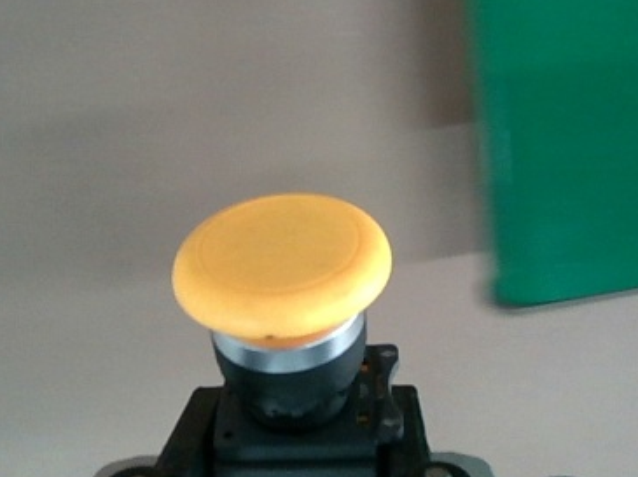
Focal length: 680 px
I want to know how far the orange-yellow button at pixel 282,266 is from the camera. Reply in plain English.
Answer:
4.5in or so.
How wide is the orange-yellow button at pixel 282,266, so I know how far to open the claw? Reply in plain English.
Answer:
I'd put it at 1.5in.
